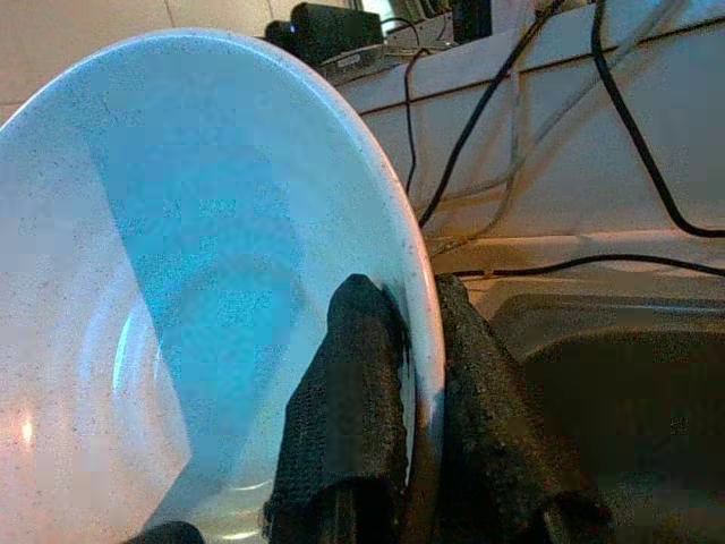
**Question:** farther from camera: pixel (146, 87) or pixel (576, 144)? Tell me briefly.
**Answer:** Farther: pixel (576, 144)

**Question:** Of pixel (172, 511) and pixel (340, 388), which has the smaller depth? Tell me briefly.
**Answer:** Closer: pixel (340, 388)

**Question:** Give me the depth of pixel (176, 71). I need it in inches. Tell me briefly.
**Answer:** Pixel (176, 71) sits about 4.2 inches away.

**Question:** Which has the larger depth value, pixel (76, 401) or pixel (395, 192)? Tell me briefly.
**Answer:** I think pixel (76, 401).

